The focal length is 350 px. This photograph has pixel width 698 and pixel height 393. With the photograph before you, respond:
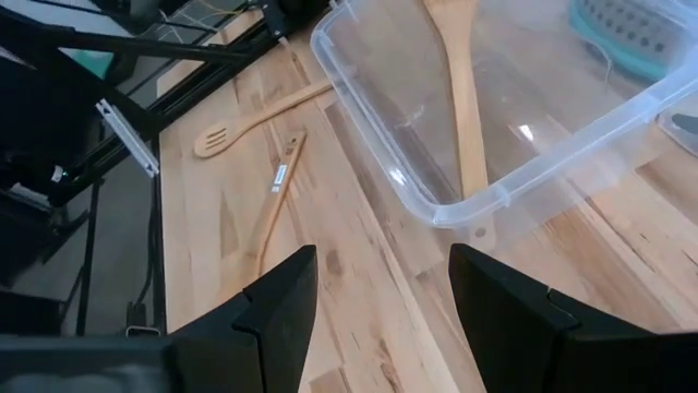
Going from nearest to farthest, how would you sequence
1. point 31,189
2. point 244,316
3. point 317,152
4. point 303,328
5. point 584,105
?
point 244,316
point 303,328
point 584,105
point 317,152
point 31,189

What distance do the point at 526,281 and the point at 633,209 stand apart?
0.289 metres

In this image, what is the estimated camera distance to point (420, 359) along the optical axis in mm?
313

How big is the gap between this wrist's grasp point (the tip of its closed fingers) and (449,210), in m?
0.103

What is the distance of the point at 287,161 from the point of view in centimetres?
48.5

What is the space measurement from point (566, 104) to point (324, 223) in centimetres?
28.9

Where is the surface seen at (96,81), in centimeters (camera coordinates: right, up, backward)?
(-43.6, 19.4, -58.6)

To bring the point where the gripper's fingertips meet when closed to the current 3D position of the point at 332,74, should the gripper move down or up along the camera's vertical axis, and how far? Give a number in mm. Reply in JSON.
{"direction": "up", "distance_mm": 123}

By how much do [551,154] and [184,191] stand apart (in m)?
0.542

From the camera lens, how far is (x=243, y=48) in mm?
637

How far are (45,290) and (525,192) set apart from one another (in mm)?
2970

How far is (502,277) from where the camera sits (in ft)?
0.264

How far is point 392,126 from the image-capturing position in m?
0.444

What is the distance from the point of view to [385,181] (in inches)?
16.21

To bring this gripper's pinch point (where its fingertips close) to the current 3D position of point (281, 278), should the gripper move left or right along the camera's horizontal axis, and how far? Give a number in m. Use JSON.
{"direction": "left", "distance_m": 0.027}

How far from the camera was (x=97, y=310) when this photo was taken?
1.912 metres

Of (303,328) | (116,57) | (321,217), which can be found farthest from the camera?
(116,57)

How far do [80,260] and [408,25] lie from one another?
263.5 centimetres

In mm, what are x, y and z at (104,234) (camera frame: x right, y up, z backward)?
(-1597, -238, -2217)

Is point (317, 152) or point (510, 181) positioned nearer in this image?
point (510, 181)

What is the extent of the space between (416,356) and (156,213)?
18.93 inches

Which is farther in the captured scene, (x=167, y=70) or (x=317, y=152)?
(x=167, y=70)

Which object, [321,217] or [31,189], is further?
[31,189]

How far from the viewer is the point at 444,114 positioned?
41.7 cm

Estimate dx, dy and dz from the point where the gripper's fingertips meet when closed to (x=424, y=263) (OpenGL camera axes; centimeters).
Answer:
(5.8, -4.8, -24.0)

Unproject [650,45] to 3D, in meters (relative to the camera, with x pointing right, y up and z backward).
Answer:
(0.257, 0.132, -0.304)

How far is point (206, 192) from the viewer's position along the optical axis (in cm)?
54.7
